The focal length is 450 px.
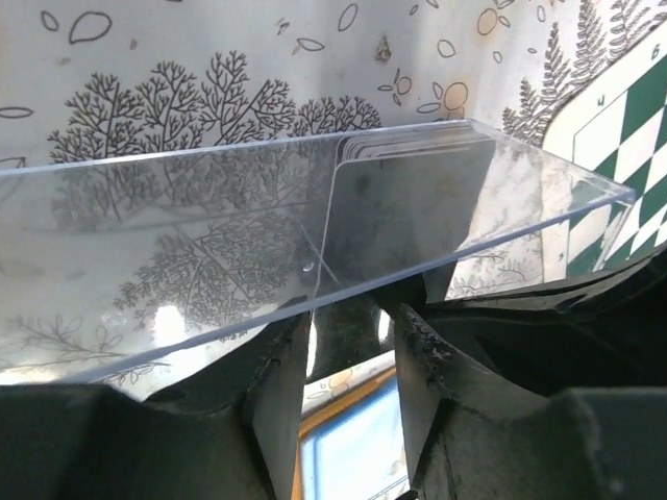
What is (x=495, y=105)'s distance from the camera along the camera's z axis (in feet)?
0.539

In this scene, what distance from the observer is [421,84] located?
140mm

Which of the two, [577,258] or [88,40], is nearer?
[88,40]

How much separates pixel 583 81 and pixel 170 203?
175 mm

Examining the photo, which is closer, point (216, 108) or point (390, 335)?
point (216, 108)

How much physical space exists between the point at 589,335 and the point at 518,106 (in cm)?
10.3

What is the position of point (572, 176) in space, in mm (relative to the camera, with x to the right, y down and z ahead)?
(75, -23, 136)

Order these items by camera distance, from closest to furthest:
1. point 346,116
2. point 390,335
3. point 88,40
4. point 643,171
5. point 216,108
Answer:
point 88,40 → point 216,108 → point 346,116 → point 390,335 → point 643,171

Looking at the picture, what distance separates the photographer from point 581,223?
260 millimetres

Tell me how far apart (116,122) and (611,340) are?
0.122 metres

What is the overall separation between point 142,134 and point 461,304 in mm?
111

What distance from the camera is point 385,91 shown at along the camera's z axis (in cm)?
13.4

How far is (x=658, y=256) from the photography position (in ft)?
0.265

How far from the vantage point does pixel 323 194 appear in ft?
0.449

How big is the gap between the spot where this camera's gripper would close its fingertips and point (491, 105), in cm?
9.2

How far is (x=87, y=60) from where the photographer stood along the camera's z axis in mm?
92

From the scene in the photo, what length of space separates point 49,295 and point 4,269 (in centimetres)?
1.2

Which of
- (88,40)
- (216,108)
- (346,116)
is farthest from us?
(346,116)

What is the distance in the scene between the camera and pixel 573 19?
162 millimetres

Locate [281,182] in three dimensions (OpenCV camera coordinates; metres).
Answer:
(-0.015, -0.019, 0.131)

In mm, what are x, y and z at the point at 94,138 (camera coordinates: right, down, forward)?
(-52, -24, 100)

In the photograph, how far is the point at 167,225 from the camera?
119 millimetres

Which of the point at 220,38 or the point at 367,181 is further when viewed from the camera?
the point at 367,181

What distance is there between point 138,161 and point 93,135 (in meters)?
0.011

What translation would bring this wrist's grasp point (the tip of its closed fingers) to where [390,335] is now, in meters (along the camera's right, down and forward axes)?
(0.021, 0.020, 0.060)

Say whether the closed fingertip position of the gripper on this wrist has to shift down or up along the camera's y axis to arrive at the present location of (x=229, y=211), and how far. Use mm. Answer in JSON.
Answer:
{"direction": "up", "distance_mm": 31}

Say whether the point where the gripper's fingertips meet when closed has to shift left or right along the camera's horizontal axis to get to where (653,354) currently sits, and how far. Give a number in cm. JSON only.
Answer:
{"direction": "right", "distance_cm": 6.1}
